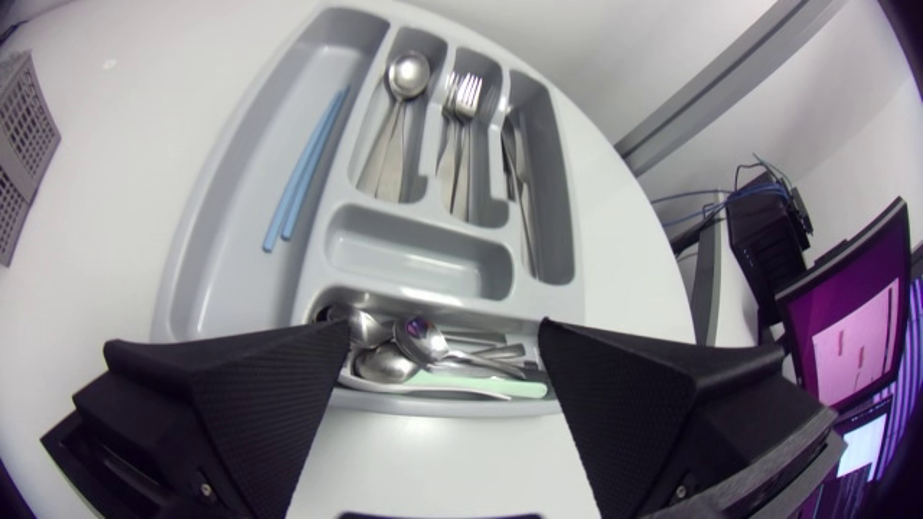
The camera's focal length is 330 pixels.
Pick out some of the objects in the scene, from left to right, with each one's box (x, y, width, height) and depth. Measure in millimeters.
1. gray cutlery tray: [151, 3, 433, 414], 228 mm
2. blue chopstick: [262, 88, 86, 164], 200 mm
3. blue chopstick: [281, 86, 68, 155], 224 mm
4. metal spoon: [376, 50, 55, 152], 308 mm
5. metal spoon: [394, 316, 131, 63], 188 mm
6. light green handled utensil: [402, 371, 146, 28], 215 mm
7. metal fork: [436, 72, 24, 138], 288 mm
8. metal fork: [451, 74, 32, 147], 337 mm

